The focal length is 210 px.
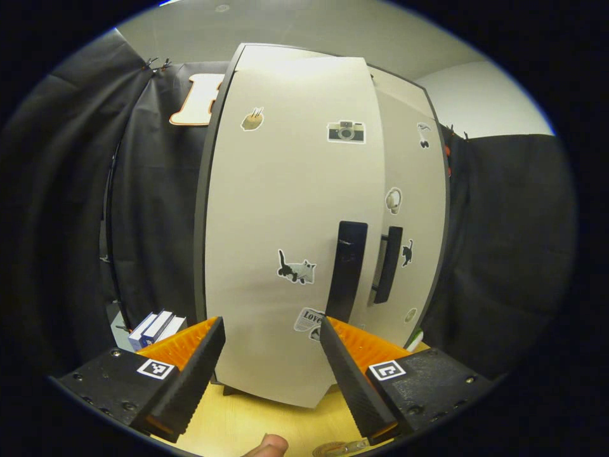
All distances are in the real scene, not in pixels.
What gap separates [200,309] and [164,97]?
83.0cm

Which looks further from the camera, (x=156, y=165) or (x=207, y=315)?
(x=156, y=165)

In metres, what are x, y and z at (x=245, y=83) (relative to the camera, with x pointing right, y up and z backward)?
(-0.088, 0.289, -0.256)

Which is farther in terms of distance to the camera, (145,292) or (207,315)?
(145,292)

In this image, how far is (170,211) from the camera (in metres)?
0.550

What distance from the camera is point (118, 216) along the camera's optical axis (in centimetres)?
46.2

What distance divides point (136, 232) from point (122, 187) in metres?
0.188

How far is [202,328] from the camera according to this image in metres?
0.111

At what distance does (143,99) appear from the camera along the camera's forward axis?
0.425m

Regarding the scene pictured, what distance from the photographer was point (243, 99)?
257 millimetres

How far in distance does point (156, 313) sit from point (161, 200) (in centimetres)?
48.6

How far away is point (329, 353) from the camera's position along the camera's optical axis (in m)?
0.114

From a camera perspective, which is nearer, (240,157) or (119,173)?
(240,157)

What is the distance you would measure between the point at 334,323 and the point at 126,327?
905 millimetres

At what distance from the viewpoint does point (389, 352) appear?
88mm

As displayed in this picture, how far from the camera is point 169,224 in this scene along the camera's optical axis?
55.3cm

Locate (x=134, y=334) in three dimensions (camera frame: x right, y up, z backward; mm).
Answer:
(-402, -300, -295)

